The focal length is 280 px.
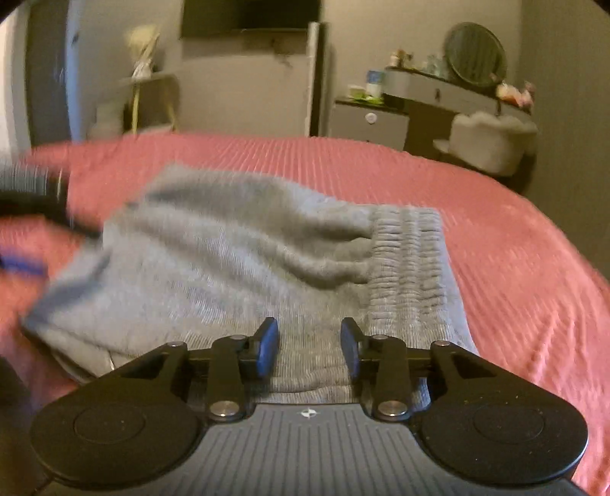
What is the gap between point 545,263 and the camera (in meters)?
0.342

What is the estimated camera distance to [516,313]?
262 mm

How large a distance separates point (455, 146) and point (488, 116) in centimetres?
25.7

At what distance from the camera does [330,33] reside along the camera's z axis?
1.396 meters

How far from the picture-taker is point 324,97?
5.064 ft

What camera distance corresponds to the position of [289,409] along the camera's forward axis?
0.198 ft

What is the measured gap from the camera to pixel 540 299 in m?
0.279

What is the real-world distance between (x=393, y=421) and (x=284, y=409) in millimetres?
25

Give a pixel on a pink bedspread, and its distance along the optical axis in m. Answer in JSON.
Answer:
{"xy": [515, 267], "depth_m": 0.329}

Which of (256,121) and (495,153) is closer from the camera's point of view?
(495,153)

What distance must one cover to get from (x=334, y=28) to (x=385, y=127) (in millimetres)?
783

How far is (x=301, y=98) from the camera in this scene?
1.698 meters

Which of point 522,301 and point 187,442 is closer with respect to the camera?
point 187,442

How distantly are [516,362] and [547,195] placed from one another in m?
1.414

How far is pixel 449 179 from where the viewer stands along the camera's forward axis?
0.567m

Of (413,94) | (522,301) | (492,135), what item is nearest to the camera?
(522,301)

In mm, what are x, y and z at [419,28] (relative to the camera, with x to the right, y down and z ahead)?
(689, -1455, 1256)

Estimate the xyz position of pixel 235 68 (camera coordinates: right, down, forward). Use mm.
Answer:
(-505, -1334, 1620)
